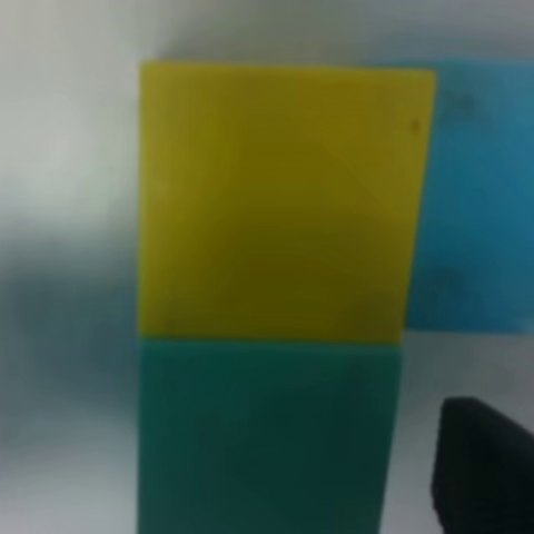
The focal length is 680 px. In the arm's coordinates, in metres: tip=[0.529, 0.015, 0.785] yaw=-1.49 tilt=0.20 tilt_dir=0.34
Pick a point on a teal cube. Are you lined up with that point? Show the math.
Teal cube: pixel (267, 441)
Where the gripper would land: (194, 436)
Offset right in the image ≈ 0.012 m
Offset up in the image ≈ 0.003 m
Image right, in the arm's axes = (cos(yaw), sin(yaw)) = (cos(-1.49), sin(-1.49)) = (0.081, -0.997)
Image up, in the arm's axes = (-sin(yaw), cos(yaw)) = (0.997, 0.081)
Move = offset right · image right + offset up · image up = 0.012 · (0.081, -0.997) + 0.003 · (0.997, 0.081) = (0.004, -0.012) m
New position = tip + move = (0.529, 0.015) + (0.004, -0.012) = (0.533, 0.003) m
Distance to move = √(0.004² + (-0.012)²) = 0.013 m
Lined up (within 0.02 m)? 0.013 < 0.02, so yes
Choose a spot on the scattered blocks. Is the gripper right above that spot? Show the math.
Scattered blocks: pixel (273, 299)
Where the gripper would land: (194, 436)
Offset right in the image ≈ 0.012 m
Offset up in the image ≈ 0.027 m
Image right, in the arm's axes = (cos(yaw), sin(yaw)) = (cos(-1.49), sin(-1.49)) = (0.081, -0.997)
Image up, in the arm's axes = (-sin(yaw), cos(yaw)) = (0.997, 0.081)
Move = offset right · image right + offset up · image up = 0.012 · (0.081, -0.997) + 0.027 · (0.997, 0.081) = (0.028, -0.010) m
New position = tip + move = (0.529, 0.015) + (0.028, -0.010) = (0.557, 0.005) m
Distance to move = √(0.028² + (-0.010)²) = 0.030 m
Lined up (within 0.02 m)? 0.030 ≥ 0.02, so no
